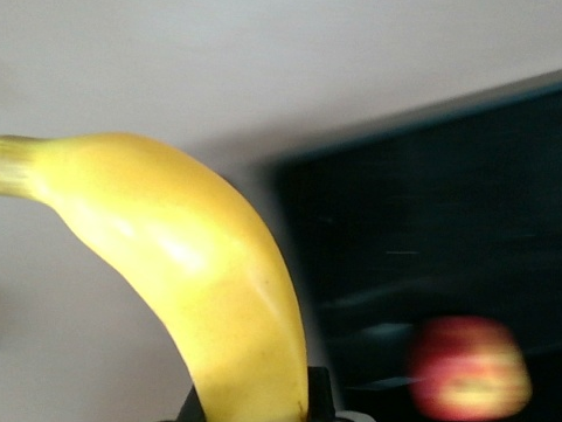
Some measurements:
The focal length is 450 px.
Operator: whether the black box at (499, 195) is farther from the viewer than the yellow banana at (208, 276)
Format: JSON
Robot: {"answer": true}
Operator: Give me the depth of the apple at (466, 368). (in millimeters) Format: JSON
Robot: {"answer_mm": 309}
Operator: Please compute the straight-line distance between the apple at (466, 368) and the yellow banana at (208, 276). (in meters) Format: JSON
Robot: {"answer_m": 0.262}
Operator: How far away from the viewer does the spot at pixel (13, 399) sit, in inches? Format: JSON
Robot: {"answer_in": 15.6}
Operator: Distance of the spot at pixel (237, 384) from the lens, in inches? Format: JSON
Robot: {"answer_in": 4.9}
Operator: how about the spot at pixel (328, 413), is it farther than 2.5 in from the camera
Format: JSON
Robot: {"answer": true}
